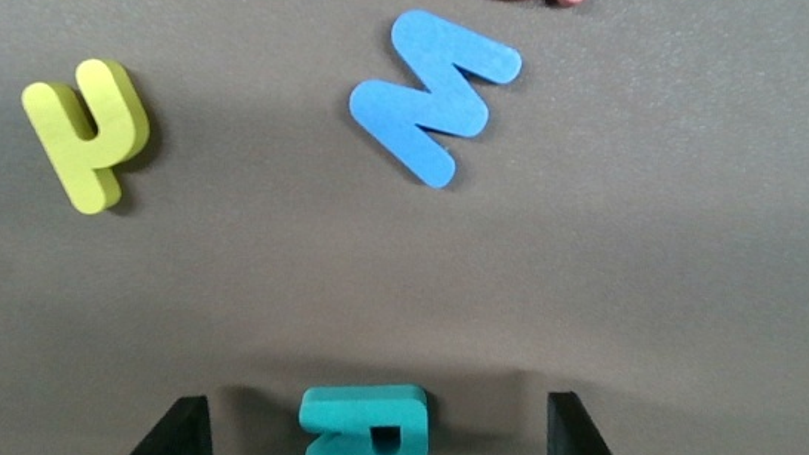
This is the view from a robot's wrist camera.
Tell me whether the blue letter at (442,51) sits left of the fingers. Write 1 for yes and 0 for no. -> 0
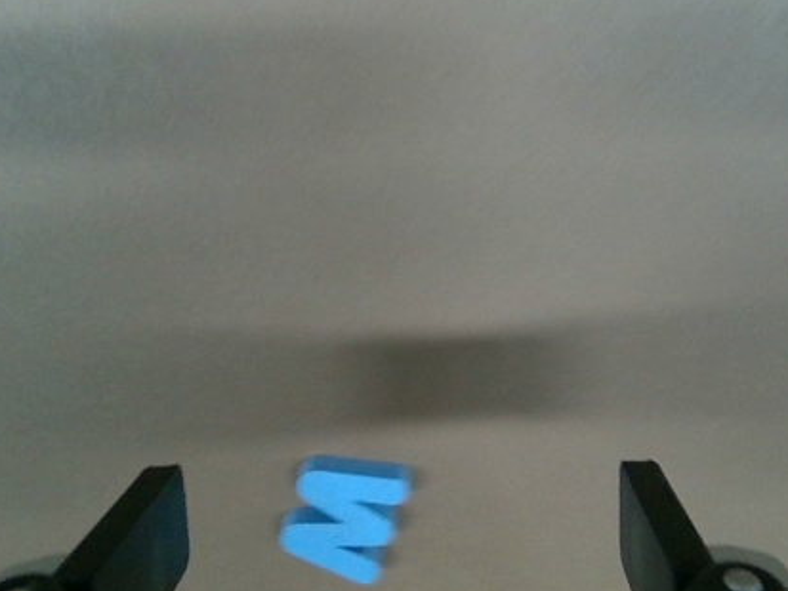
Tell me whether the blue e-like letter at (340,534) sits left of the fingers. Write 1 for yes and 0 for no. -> 1
